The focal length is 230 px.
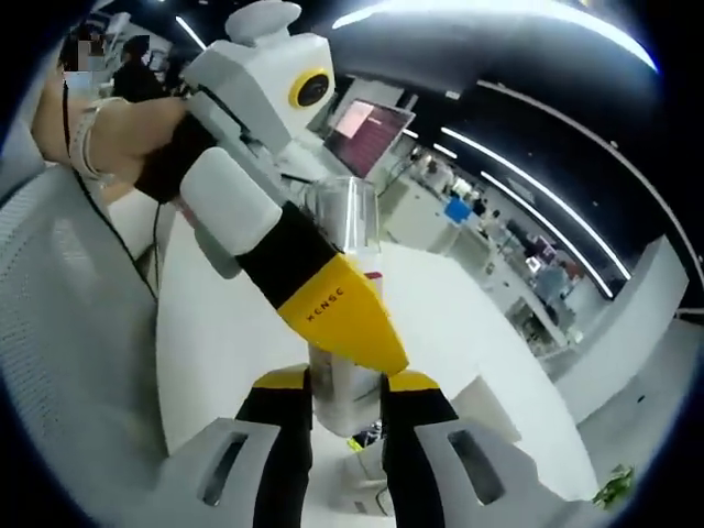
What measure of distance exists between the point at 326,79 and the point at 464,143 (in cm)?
541.8

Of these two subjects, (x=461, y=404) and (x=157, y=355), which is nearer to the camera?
(x=461, y=404)

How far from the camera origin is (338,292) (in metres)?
0.069

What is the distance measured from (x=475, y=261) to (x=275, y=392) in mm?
2046

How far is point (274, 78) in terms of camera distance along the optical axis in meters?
0.076

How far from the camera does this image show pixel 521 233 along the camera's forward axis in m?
3.927

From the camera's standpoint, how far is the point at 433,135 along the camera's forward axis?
4301mm

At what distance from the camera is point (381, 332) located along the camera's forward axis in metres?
0.075

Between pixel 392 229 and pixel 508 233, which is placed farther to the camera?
pixel 508 233

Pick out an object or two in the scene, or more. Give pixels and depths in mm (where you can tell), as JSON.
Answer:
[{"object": "clear cap", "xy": [347, 217]}, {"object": "white table", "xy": [462, 319], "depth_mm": 624}, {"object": "white bottle", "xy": [343, 387], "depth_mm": 88}]

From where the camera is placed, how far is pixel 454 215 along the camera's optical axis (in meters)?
2.617

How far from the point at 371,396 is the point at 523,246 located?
207.14 inches

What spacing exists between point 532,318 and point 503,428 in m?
3.283

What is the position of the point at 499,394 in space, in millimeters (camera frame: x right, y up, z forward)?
(373, -318, 419)

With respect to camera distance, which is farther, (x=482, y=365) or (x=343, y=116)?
(x=343, y=116)

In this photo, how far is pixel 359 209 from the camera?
0.086 meters

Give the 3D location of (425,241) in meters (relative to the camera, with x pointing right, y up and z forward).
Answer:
(0.902, 0.278, 2.626)

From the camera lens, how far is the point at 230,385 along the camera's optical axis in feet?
0.687
